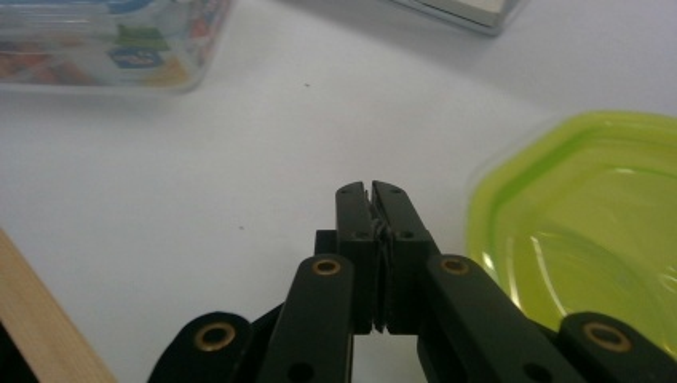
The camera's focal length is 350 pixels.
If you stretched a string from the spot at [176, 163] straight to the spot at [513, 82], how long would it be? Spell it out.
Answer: twenty centimetres
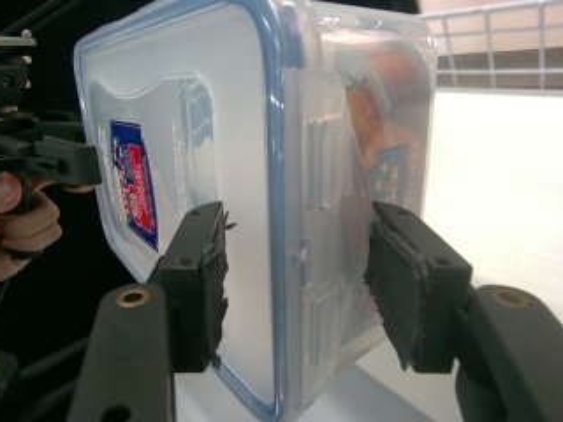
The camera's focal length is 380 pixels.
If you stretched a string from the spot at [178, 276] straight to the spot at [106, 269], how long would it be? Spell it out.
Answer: one hundred thirty-four centimetres
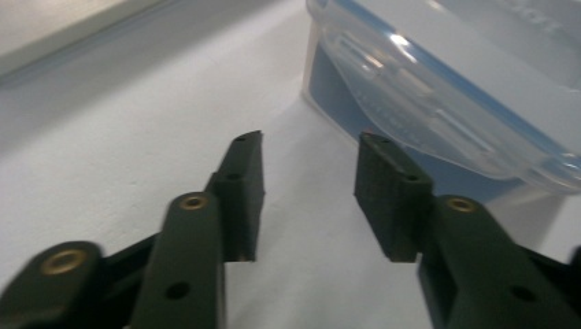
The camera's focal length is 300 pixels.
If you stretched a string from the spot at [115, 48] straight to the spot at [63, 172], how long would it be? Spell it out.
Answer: eight centimetres
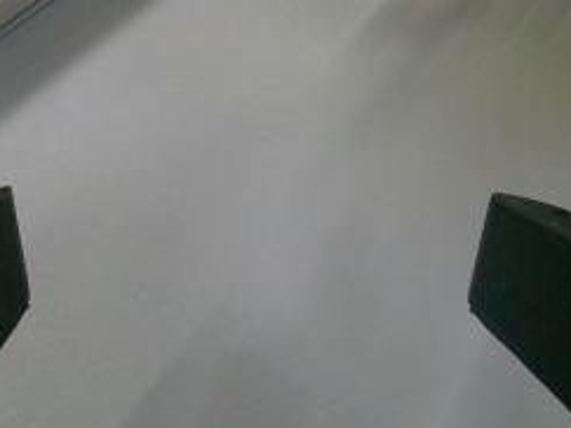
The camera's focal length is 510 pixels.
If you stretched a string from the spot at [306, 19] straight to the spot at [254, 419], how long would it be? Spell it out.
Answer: sixteen centimetres
